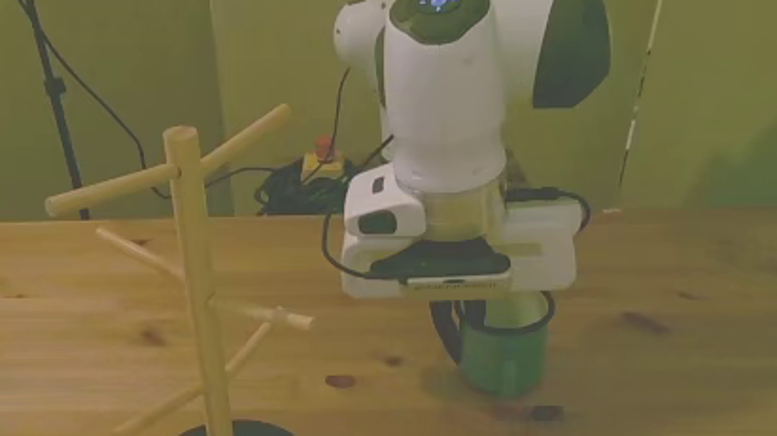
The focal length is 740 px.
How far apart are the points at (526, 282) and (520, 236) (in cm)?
4.8
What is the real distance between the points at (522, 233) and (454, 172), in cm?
9.4
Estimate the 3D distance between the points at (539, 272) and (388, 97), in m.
0.203
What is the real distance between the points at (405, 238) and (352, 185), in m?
0.066
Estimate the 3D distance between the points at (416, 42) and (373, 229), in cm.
15.8
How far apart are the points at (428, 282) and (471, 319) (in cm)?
6.4
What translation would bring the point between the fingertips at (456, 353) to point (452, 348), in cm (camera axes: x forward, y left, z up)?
-2.0, 0.8, 0.8
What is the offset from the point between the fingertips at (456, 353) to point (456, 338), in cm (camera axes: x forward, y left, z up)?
-2.8, 0.6, 1.7
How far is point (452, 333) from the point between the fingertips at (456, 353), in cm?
4.1
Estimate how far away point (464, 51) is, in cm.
48.7
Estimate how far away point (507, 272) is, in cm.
62.2
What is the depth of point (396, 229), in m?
0.588
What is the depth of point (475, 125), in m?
0.517
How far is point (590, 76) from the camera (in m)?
0.565
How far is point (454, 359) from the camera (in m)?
0.706
